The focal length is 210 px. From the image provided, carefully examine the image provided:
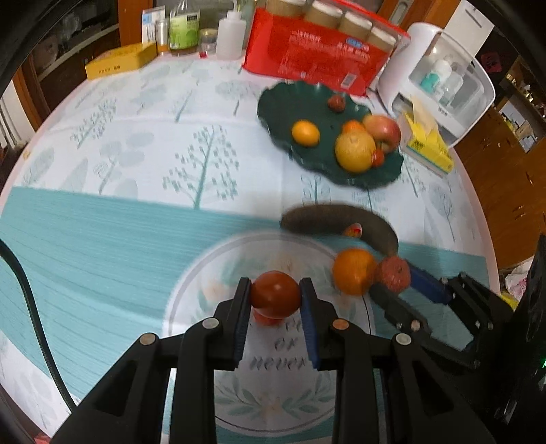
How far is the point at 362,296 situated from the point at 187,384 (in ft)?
0.646

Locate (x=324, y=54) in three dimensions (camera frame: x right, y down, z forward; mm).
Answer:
(99, -334, 281)

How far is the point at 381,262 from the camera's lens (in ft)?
0.481

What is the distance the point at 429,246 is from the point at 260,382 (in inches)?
11.36

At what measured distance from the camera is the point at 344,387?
4.7 centimetres

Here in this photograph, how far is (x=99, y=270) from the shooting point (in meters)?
0.151

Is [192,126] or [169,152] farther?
[192,126]

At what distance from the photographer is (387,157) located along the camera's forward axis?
0.939ft

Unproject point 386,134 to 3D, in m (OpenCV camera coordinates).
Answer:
(0.169, -0.142, 0.251)

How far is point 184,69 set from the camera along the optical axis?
31.2 cm

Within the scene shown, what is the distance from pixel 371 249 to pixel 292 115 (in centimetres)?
22.2

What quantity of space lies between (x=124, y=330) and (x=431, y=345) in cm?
23.7

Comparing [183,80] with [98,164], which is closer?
[98,164]

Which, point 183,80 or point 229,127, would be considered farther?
point 183,80

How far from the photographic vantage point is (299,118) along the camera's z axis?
284 mm

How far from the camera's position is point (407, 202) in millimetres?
275

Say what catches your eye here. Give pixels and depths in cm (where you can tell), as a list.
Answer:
- blackened banana (341, 223): 19.8 cm
- dark green fruit plate (276, 109): 27.2 cm
- red tomato (275, 293): 10.8 cm
- yellow box (119, 60)

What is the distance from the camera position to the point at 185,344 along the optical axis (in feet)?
0.207
